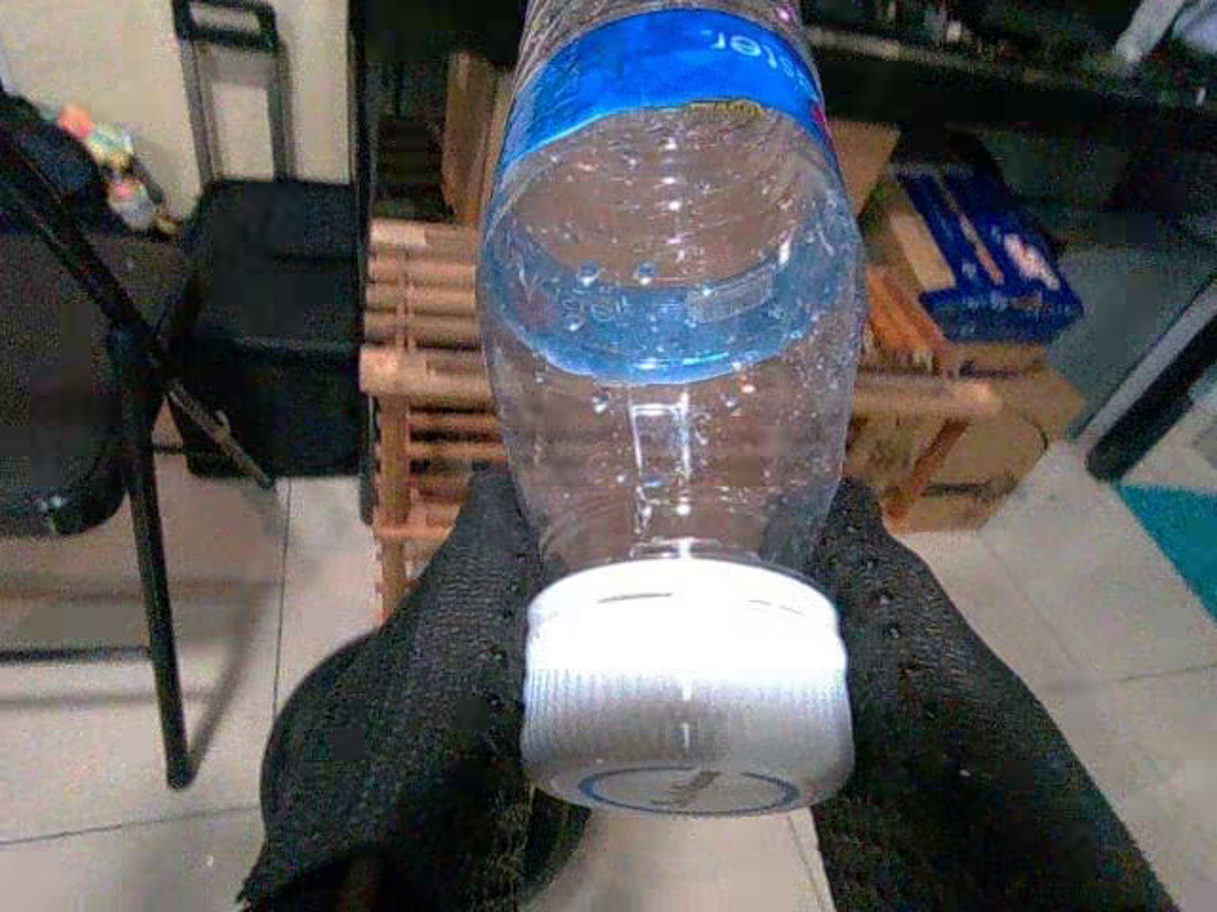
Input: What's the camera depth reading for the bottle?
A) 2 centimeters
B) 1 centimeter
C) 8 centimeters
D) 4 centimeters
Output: C
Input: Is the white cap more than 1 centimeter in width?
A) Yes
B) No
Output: A
